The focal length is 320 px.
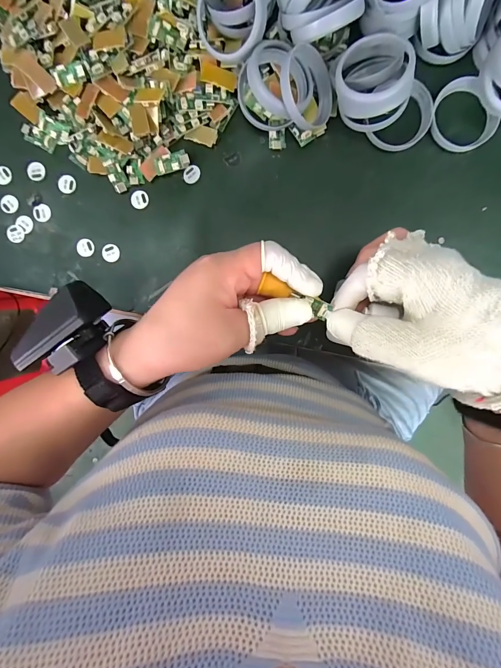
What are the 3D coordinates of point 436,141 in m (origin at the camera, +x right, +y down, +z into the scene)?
(0.170, -0.176, 0.296)

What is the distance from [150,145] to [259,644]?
36.2 cm

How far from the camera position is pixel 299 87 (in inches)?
11.29

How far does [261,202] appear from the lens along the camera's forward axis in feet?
1.01

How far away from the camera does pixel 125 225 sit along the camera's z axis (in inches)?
12.37

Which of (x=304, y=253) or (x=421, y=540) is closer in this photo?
(x=421, y=540)

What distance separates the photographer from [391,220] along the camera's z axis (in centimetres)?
30.9

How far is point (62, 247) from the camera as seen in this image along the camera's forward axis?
31.6 cm

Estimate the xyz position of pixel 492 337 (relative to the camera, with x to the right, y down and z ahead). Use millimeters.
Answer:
(138, 2, 184)

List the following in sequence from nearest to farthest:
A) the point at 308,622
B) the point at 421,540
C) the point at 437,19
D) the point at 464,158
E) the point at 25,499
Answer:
the point at 308,622, the point at 421,540, the point at 25,499, the point at 437,19, the point at 464,158

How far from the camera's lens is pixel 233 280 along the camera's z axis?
206 mm

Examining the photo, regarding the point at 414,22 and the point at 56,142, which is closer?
the point at 414,22

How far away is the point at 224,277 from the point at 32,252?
0.24 meters

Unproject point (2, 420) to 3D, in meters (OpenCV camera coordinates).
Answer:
(-0.188, 0.065, 0.244)

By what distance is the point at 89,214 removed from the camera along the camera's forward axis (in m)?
0.32

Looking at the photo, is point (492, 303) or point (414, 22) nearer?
point (492, 303)

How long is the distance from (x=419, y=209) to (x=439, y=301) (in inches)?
6.33

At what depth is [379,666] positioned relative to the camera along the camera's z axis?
0.466ft

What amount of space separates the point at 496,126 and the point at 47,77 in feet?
1.34

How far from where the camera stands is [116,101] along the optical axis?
0.29m

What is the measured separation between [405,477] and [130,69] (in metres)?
0.39

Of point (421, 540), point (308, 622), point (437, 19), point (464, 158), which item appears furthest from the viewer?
point (464, 158)

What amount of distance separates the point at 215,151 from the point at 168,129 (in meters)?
0.05
